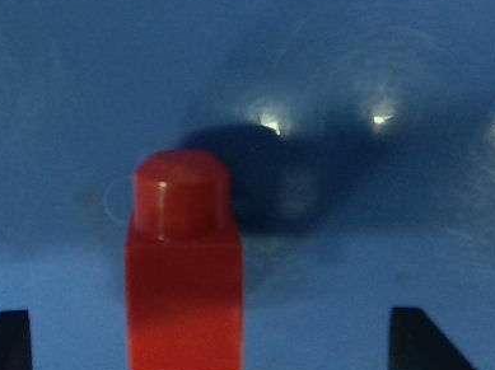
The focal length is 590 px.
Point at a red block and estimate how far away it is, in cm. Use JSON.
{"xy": [182, 248], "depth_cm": 15.1}
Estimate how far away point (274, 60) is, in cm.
17.5
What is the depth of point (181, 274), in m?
0.15
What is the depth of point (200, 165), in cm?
16.2
